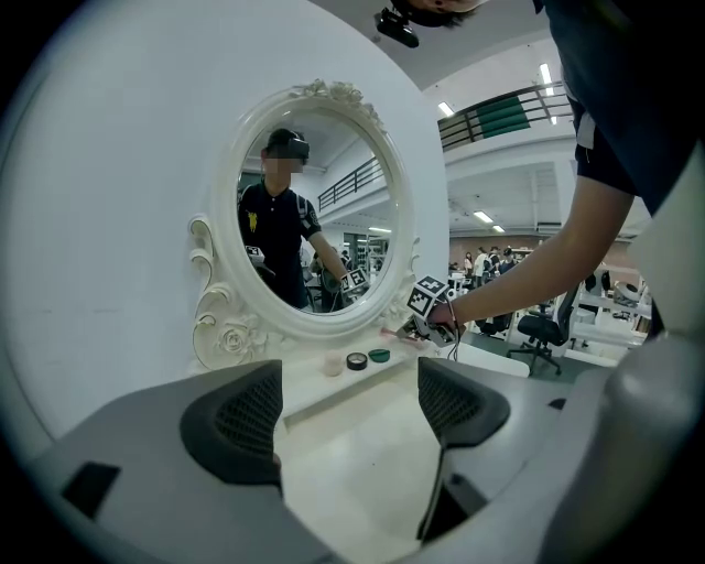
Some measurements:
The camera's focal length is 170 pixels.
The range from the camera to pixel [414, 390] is 15in.
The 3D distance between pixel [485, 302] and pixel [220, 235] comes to 21in.
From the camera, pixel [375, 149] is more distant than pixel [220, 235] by 8in.
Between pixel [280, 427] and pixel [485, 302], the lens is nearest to pixel [280, 427].
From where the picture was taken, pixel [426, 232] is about 26in away.
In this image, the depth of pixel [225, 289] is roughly 10in.
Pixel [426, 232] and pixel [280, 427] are 31in apart.
